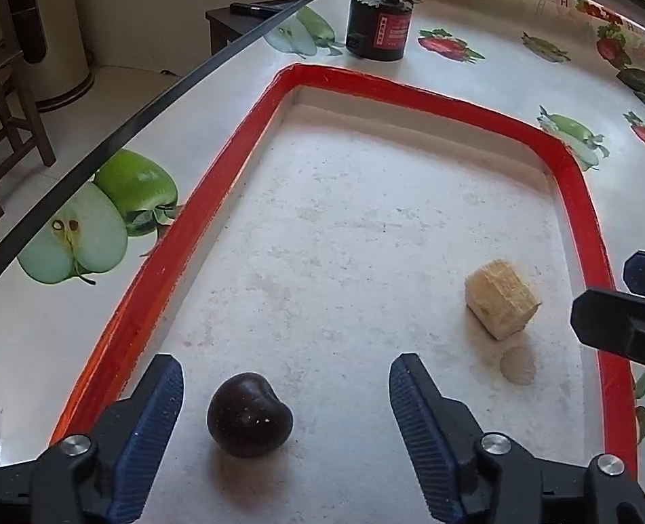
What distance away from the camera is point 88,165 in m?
0.205

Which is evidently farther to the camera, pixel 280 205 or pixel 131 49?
pixel 131 49

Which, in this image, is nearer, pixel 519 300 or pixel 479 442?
pixel 479 442

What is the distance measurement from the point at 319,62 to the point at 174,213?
20.9cm

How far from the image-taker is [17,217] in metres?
1.131

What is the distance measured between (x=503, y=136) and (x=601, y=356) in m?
0.166

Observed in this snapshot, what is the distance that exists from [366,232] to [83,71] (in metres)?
1.987

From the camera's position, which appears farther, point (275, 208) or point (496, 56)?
point (496, 56)

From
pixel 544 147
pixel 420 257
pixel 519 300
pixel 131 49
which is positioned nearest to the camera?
pixel 519 300

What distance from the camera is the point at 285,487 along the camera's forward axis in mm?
130

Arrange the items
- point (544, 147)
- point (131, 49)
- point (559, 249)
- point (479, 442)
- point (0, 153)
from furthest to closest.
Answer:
point (131, 49)
point (0, 153)
point (544, 147)
point (559, 249)
point (479, 442)

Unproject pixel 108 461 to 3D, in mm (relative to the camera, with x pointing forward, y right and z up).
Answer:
(68, -41, -40)

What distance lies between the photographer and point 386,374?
164 mm

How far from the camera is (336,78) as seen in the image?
0.267 m

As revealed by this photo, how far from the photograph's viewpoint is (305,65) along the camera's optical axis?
26.2 cm

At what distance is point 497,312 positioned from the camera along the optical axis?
0.170 m

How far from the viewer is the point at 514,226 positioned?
0.232 metres

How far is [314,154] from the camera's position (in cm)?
24.7

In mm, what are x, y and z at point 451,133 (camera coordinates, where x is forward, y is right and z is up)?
(276, 92, 89)

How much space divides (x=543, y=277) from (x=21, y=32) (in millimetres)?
1951

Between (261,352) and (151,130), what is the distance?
5.74 inches

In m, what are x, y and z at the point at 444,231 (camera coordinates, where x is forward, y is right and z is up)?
(0.220, 0.066, 0.016)

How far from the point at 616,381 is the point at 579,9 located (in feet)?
1.827
